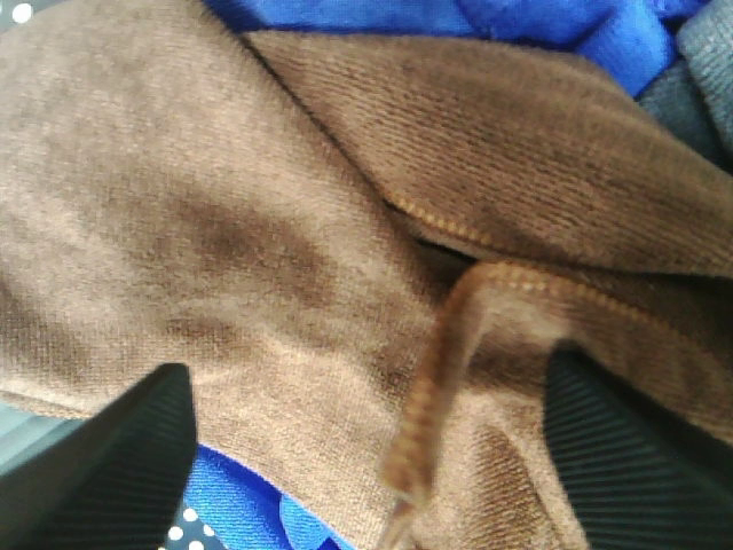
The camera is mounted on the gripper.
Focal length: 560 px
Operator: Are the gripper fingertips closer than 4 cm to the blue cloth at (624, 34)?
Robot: no
